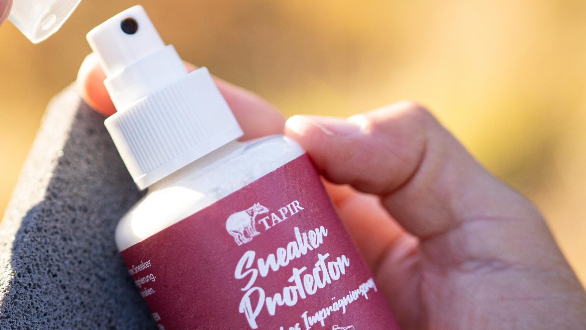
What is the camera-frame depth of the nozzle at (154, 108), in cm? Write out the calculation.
Edges: (112, 17), (191, 162)
Physical size across the line of sight ≈ 3.7 cm
Size in pixels = √((191 - 112)² + (162 - 17)²) = 165 px
Focal length ≈ 2270 px
Distance from the camera = focal length × physical size / size in pixels = 2270 × 3.7 / 165 = 50.9 cm
